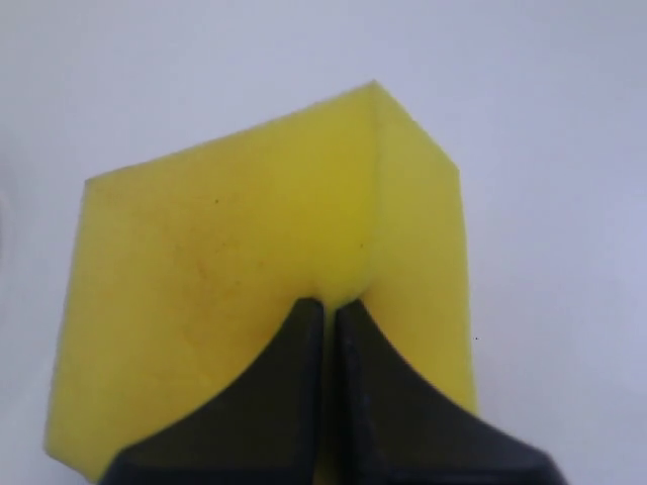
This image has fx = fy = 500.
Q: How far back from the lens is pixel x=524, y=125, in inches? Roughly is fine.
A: 11 in
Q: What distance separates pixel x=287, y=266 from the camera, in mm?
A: 141 mm
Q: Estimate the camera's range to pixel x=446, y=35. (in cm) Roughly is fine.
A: 31 cm
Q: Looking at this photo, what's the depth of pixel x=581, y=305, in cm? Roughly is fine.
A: 22 cm
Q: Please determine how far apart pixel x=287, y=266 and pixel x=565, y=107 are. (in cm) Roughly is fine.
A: 20 cm
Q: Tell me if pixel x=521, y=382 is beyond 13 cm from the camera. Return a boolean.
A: true
